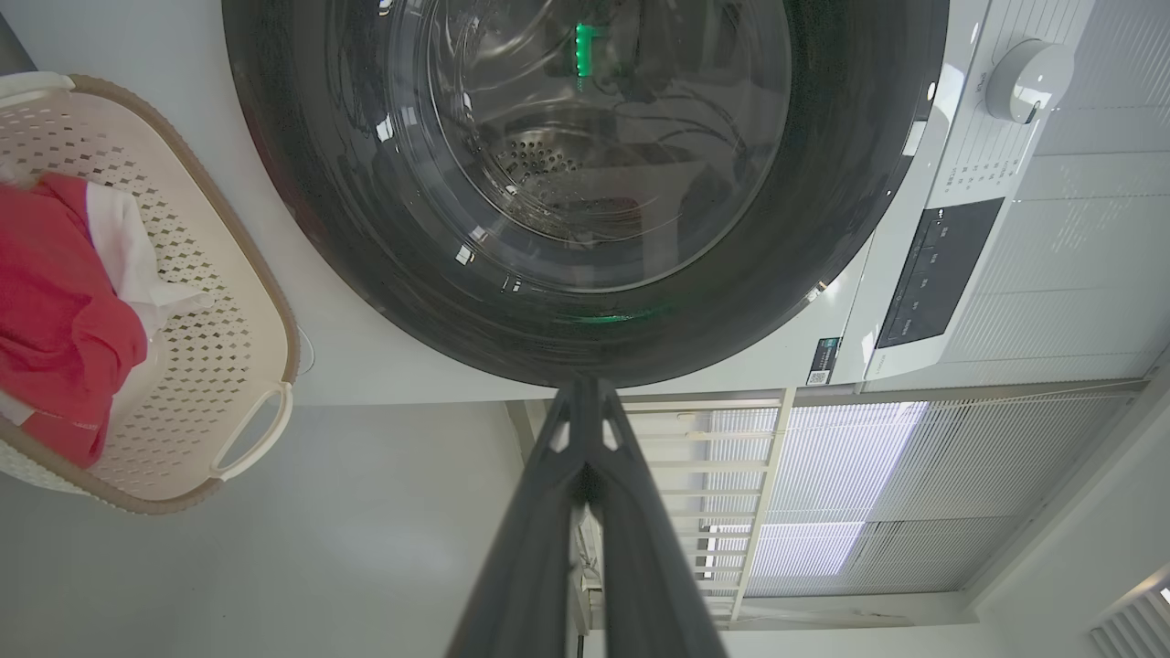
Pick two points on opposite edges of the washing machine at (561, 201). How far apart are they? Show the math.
True span: about 63.7 cm
Edge pixels: (283, 201), (1009, 201)
Span in pixels = 1009 - 283 = 726 px
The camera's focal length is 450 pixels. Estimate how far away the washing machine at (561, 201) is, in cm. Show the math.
Depth = focal length * true span / span in pixels = 450 * 63.7 / 726 = 39.5 cm
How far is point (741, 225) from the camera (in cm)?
38.9
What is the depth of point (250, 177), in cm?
37.8
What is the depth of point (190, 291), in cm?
41.3
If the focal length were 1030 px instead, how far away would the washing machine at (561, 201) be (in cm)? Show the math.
Depth = focal length * true span / span in pixels = 1030 * 63.7 / 726 = 90.4 cm
